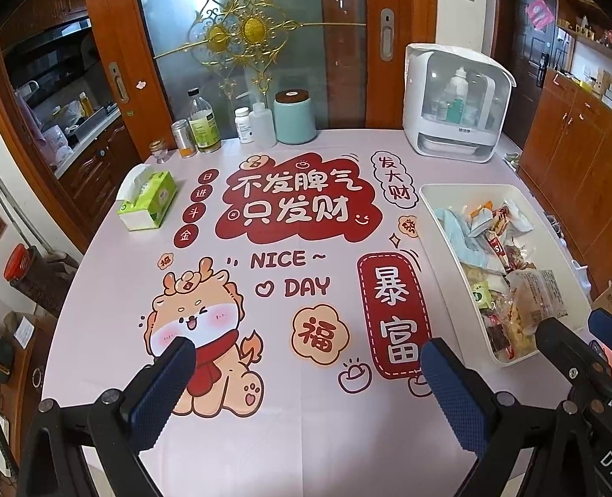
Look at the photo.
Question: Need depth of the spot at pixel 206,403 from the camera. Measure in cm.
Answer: The camera is 30.4 centimeters from the spot at pixel 206,403.

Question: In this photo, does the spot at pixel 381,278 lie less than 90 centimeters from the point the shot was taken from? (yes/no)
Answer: yes

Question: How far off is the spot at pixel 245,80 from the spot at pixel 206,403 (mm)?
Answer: I'd say 785 millimeters.

